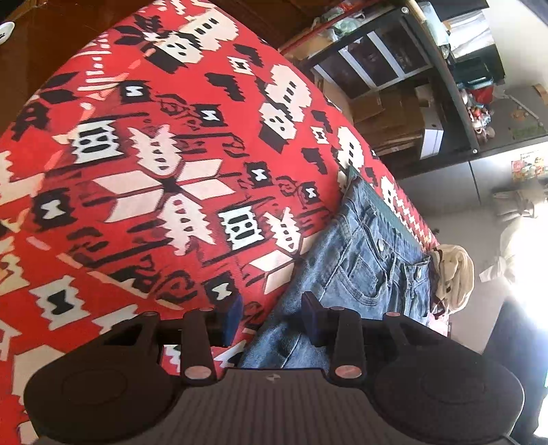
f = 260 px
Can you tell how far the red patterned blanket at <144, 178> is from the camera in centimeters?
=> 15.3 cm
Is it the spot at <72, 296> or the spot at <258, 339> that's closer to the camera?
=> The spot at <72, 296>
Along the viewing direction, how far away is the spot at <267, 88> in centimeters?
=> 25.1 cm
If you stretched a string from the spot at <394, 128> straight to the red patterned blanket at <144, 178>, how long would it be in centimeters?
=> 151.6 cm
Depth of the spot at <371, 124> from the viewer in centimeters?
=> 137.4 cm
Find the depth of the spot at <141, 415>. I need it in centimeters.
=> 4.0 cm
60 cm: is the spot at <315, 251> farther than that from the camera? Write 1 for yes and 0 for no.
=> 0
How far away from the viewer does the spot at <394, 128> sit in centimeters?
=> 128.7 cm
